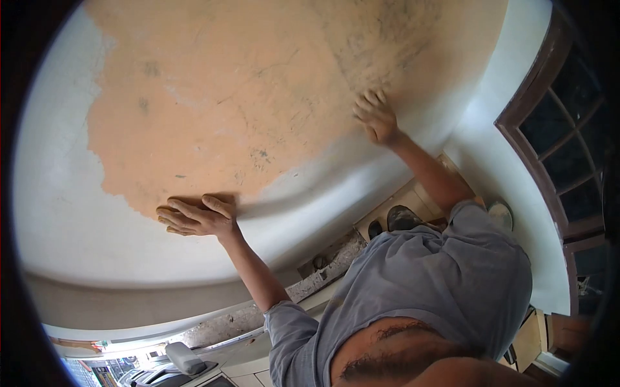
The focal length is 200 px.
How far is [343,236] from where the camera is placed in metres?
1.677

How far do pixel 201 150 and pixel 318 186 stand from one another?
0.356 metres

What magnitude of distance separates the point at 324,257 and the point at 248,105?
5.584 ft

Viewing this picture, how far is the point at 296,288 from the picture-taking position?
178.8cm

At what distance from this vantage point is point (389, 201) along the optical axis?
4.966 ft

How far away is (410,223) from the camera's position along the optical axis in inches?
26.36

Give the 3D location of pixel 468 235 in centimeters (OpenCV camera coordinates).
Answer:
(21.2, 5.8, 21.2)

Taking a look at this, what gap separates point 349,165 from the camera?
1.712 ft

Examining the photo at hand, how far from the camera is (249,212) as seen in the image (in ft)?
1.410

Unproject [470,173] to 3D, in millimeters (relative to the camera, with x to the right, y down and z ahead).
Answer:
(1314, -178, 1306)

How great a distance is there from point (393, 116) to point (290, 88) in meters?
0.242

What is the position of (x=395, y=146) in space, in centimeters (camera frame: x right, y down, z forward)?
(17.4, -10.5, 40.5)

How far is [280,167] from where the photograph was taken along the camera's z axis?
1.219 ft

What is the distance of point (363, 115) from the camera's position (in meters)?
0.350

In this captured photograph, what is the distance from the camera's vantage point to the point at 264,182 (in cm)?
37.8

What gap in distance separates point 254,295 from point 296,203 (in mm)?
278

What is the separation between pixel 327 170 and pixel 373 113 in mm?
186
